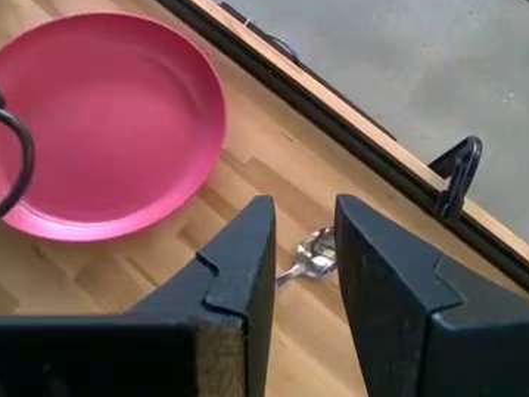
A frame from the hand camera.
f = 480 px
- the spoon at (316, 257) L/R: right
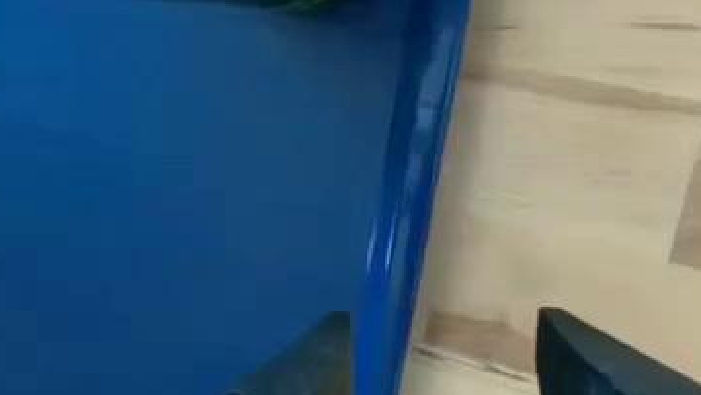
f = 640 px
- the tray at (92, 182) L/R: left
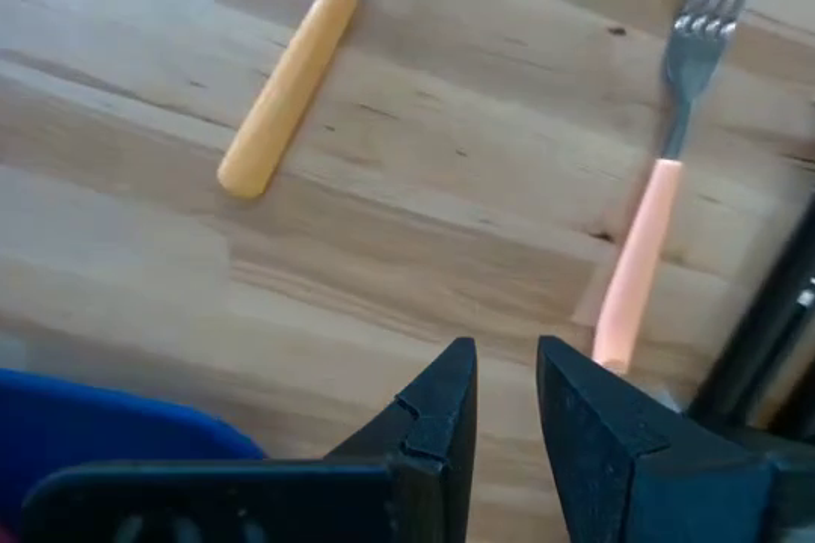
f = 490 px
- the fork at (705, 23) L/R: right
